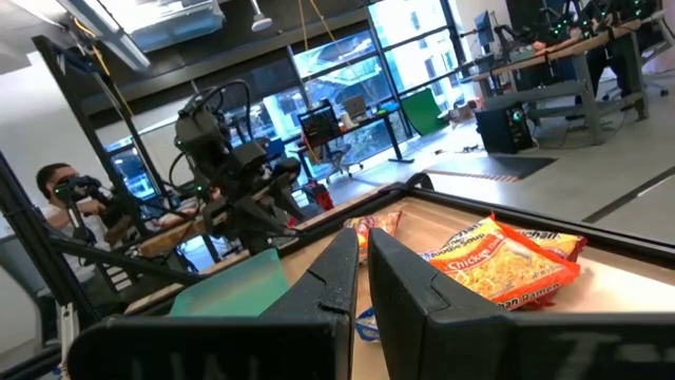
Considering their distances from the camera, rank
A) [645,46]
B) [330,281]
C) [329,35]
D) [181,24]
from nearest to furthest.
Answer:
[330,281] < [645,46] < [181,24] < [329,35]

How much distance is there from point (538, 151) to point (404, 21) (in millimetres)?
2587

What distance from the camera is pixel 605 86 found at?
312.0cm

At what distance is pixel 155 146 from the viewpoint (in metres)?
3.883

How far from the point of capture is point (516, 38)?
10.503 feet

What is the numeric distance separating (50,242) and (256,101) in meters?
3.840

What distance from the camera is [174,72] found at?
13.133 ft

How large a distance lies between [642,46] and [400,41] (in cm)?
248.8

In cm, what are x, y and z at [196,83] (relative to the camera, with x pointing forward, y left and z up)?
(408.4, 168.8, 127.9)

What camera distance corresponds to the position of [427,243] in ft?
1.994

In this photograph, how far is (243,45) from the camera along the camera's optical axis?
4.144 meters

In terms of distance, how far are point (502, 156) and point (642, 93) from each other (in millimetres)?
1161

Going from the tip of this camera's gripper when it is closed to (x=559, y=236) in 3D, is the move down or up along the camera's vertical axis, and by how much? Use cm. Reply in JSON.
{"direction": "down", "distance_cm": 3.9}

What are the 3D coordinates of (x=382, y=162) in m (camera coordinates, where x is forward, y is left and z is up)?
(3.827, -0.498, 0.321)

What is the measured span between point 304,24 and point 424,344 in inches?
184.36

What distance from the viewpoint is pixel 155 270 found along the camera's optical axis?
0.722 metres

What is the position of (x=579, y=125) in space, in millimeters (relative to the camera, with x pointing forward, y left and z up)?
(3122, -2226, 604)

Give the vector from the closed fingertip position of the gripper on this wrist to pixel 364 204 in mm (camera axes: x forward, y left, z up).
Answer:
(774, -58, -16)

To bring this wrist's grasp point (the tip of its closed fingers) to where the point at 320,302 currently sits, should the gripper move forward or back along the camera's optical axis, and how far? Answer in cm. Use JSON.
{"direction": "back", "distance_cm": 4.7}

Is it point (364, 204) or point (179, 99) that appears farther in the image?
point (179, 99)

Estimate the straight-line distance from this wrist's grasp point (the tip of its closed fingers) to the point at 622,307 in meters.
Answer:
0.357

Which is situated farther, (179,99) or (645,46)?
(179,99)

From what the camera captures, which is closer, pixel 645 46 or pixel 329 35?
pixel 645 46

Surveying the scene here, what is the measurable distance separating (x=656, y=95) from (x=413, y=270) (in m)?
4.265

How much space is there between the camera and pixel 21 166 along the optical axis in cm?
332.2

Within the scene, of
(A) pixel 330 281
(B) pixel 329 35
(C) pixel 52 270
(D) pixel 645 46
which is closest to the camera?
(A) pixel 330 281

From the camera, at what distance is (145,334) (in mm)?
35
